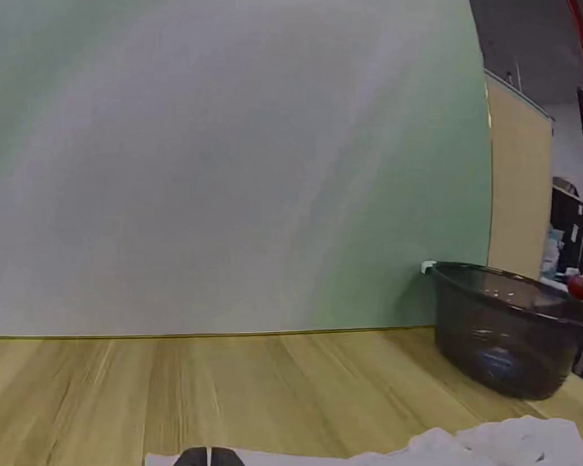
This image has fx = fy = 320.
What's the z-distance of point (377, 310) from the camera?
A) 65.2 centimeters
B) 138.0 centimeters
A
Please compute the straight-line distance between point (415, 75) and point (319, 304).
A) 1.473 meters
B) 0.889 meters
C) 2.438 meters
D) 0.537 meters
D
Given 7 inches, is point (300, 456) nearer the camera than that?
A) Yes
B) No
B
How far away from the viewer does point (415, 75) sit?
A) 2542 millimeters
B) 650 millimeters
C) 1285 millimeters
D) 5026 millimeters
B
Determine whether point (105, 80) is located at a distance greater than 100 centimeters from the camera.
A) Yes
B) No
B
